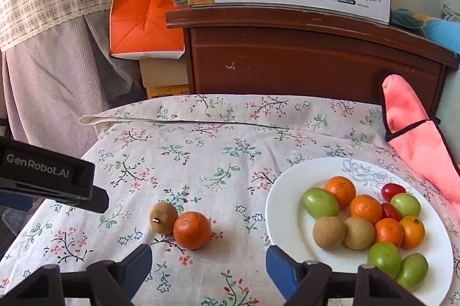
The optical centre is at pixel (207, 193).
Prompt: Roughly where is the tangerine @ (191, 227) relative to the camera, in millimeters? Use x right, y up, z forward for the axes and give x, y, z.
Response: -14, -31, 209

